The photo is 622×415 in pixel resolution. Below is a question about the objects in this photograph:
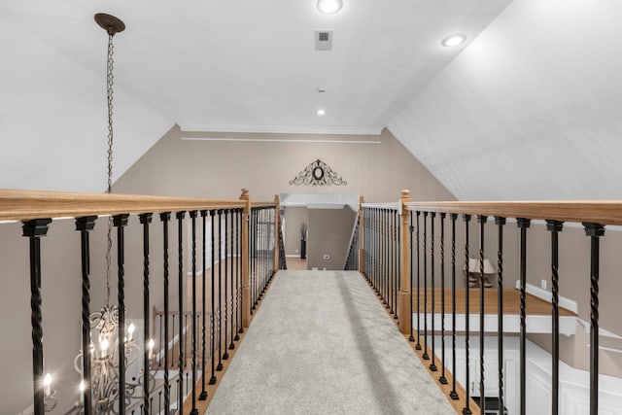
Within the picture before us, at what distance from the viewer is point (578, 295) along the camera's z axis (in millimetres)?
4102

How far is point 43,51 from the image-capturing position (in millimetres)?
2928

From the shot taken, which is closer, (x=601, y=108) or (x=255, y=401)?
(x=255, y=401)

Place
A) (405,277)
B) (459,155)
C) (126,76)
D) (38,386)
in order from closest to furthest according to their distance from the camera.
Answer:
(38,386) → (405,277) → (126,76) → (459,155)

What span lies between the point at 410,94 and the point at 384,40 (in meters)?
1.49

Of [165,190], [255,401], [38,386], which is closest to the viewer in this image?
[38,386]

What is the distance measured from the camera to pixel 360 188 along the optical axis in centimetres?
577

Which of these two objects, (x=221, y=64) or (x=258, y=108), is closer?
(x=221, y=64)

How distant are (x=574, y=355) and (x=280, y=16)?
5455 millimetres

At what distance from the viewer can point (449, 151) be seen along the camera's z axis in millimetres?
4672

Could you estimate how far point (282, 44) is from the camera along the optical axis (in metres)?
2.92

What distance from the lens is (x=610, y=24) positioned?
194 centimetres

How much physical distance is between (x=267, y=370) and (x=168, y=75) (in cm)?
342

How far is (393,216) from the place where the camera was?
2.61m

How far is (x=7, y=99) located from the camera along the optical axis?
2.97 metres

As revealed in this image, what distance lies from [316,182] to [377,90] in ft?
7.15

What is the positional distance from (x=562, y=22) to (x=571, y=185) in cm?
188

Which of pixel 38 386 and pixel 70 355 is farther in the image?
pixel 70 355

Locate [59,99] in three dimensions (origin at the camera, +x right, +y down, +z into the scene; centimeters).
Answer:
(-280, -120, 343)

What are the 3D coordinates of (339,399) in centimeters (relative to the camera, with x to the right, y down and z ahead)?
(14, 93, 148)

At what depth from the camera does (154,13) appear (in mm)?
2479

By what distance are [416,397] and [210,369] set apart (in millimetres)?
1072

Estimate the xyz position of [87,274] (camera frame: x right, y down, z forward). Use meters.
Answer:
(-0.50, 0.15, 0.70)
